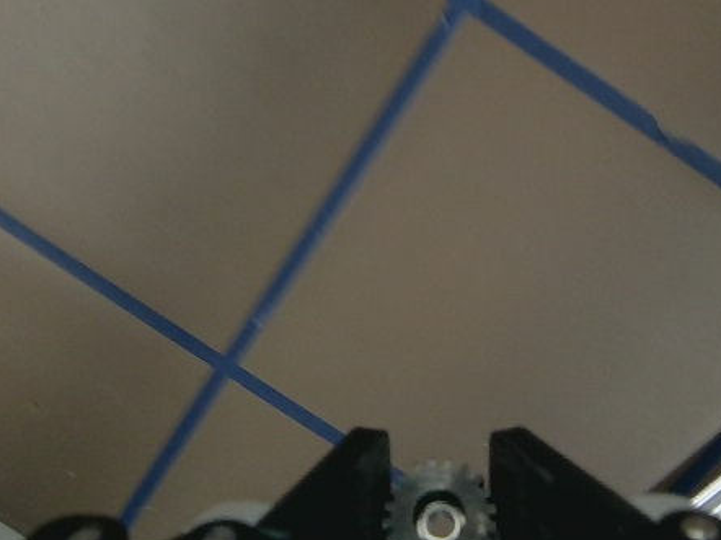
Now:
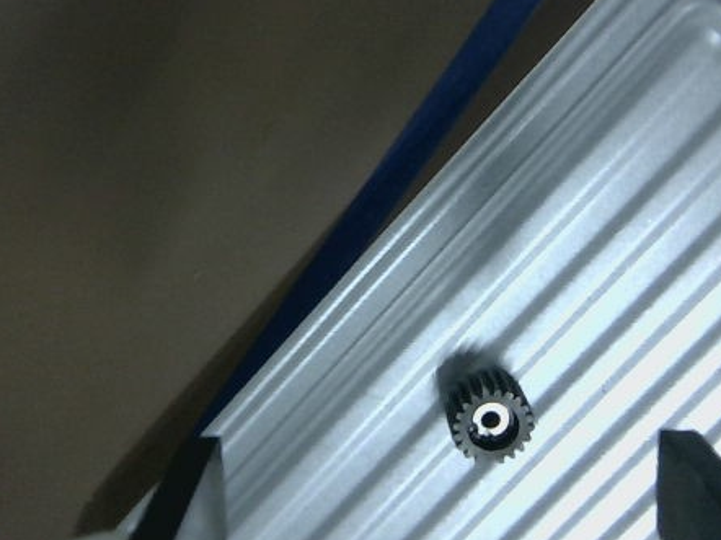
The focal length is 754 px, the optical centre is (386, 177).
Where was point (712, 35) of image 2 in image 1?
out of view
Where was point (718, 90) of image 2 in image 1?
out of view
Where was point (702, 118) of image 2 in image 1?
out of view
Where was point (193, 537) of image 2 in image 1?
on the gripper
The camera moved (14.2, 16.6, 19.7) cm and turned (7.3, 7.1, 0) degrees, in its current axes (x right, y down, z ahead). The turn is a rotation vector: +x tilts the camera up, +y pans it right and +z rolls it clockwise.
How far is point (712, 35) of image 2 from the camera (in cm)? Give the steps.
Match in image 1: out of view, so can't triangulate
Estimated depth ≈ 18.6 cm
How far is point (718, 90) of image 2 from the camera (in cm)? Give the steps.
Match in image 1: out of view, so can't triangulate
Estimated depth ≈ 18.9 cm
